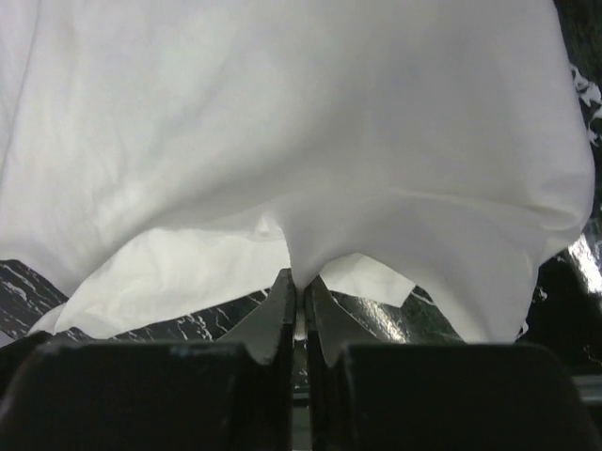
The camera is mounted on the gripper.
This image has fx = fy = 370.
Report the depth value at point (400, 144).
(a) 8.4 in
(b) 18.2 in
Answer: a
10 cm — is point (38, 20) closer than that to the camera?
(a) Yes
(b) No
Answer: b
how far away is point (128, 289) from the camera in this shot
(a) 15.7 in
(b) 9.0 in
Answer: a
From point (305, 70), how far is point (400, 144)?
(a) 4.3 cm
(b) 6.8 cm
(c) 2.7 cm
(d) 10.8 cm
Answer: b
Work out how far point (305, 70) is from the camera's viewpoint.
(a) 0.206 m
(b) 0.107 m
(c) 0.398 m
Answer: a
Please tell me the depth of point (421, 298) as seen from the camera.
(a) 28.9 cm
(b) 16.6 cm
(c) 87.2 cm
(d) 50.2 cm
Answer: a
